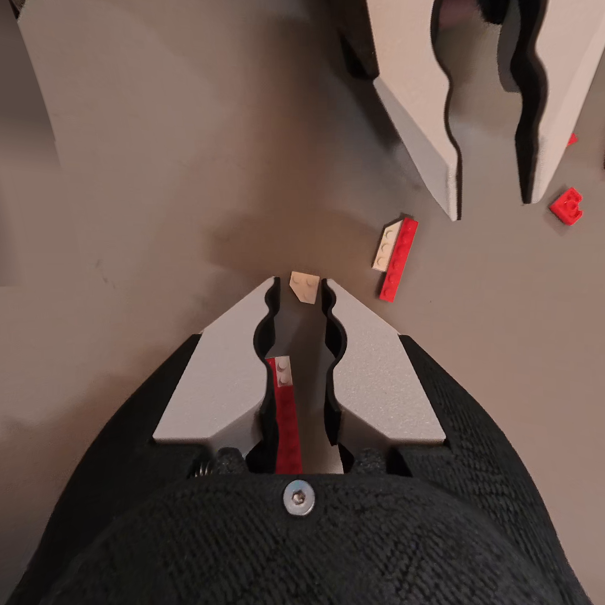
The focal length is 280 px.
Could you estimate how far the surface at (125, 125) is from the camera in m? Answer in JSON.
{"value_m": 0.162}
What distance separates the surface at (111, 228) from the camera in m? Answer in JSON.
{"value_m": 0.158}
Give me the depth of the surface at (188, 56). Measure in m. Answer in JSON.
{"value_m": 0.167}
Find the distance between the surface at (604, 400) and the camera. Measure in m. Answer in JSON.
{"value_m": 0.158}
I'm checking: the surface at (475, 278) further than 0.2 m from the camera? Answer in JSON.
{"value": false}
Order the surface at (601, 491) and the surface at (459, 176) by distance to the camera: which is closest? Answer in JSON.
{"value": "surface at (459, 176)"}
